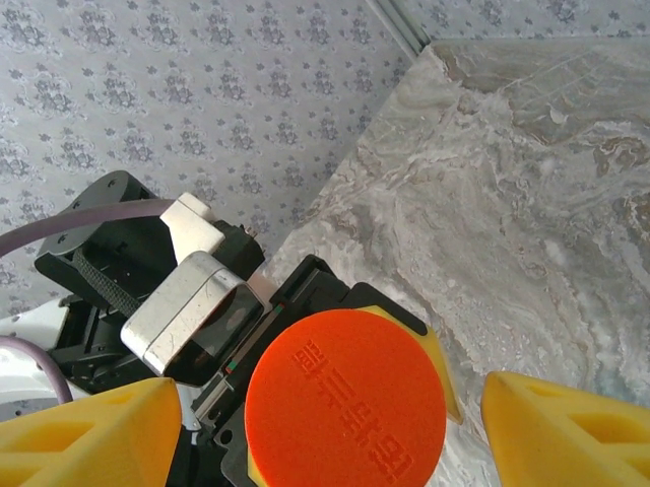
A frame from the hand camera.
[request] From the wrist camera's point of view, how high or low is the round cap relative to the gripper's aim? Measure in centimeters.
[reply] down by 0.2 cm
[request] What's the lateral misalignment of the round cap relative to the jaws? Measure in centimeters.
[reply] right by 0.4 cm
